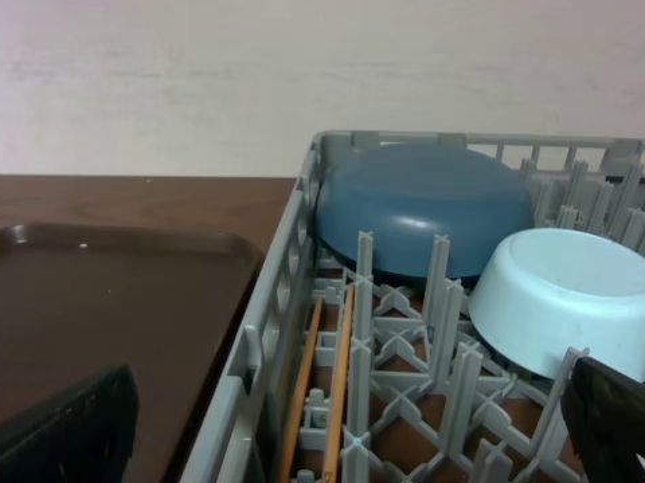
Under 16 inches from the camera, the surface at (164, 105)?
No.
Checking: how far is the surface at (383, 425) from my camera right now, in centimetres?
About 26.2 centimetres.
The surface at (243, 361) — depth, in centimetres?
About 20.5 centimetres.
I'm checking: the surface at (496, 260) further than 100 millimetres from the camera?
Yes.
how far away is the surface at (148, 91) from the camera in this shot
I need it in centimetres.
About 57.7 centimetres.
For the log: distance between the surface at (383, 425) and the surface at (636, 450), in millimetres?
About 217 millimetres.
